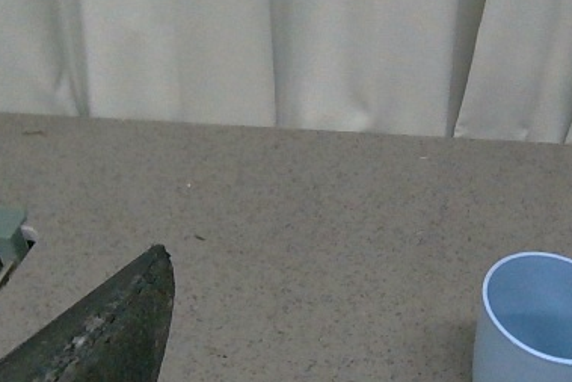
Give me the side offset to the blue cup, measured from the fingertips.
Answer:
Right by 11.1 centimetres.
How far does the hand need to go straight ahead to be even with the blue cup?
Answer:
19.8 centimetres.
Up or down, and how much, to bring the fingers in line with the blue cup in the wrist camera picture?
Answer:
Down by 21.0 centimetres.
